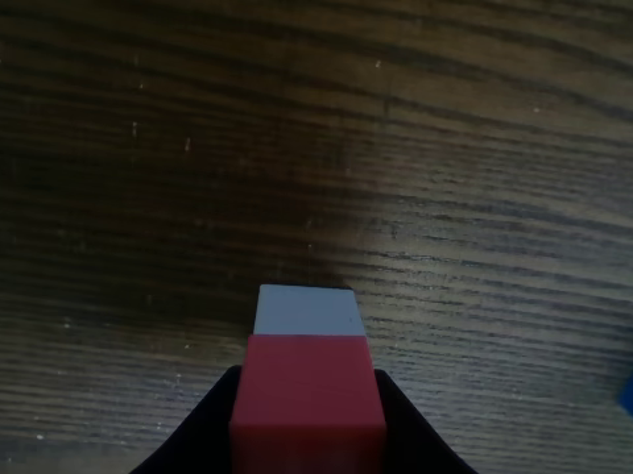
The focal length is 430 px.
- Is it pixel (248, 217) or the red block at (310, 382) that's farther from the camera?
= pixel (248, 217)
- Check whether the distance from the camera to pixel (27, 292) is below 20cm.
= Yes.
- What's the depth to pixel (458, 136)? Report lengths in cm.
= 10.8
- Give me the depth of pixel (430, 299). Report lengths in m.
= 0.123
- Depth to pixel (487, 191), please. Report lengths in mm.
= 114
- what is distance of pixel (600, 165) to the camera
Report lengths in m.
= 0.114
